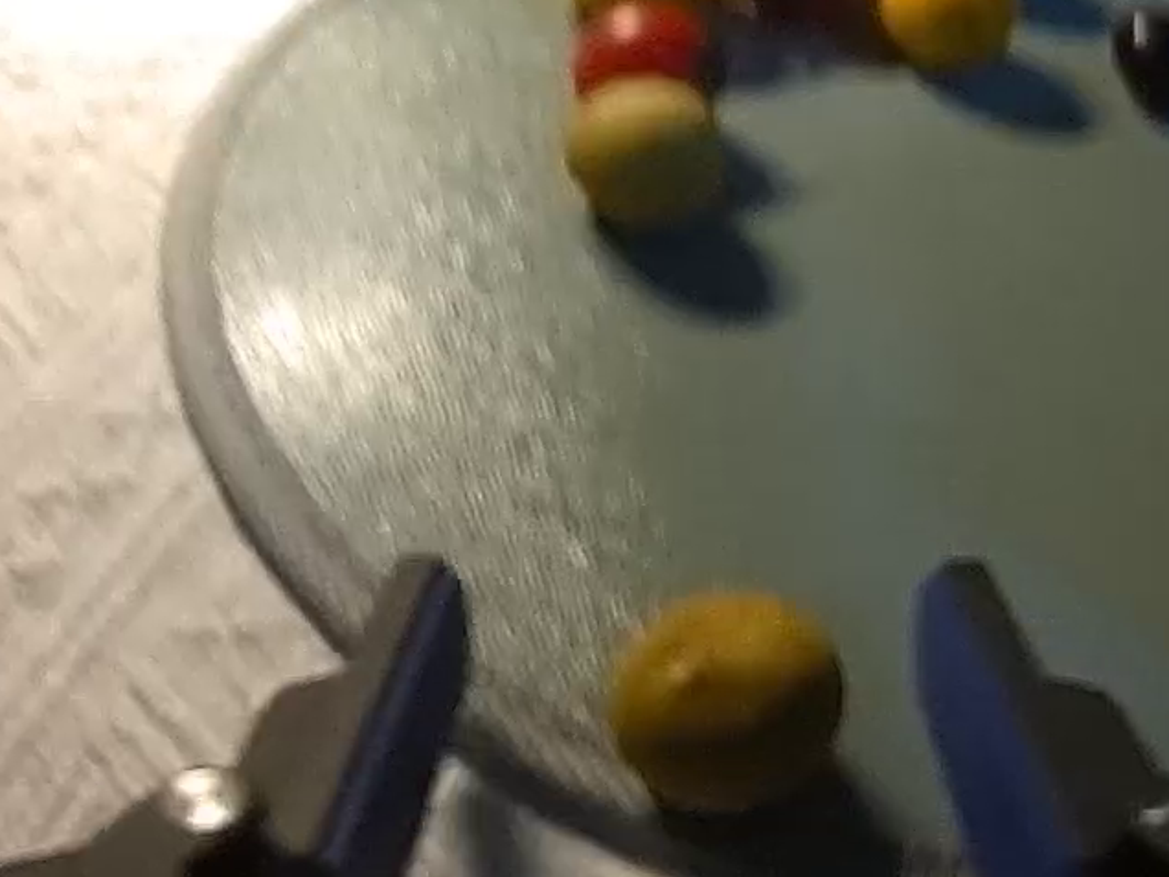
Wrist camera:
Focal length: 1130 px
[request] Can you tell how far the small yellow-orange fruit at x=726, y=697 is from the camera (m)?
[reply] Close to 0.107 m.
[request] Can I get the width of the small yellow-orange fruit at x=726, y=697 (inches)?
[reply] About 1.0 in.
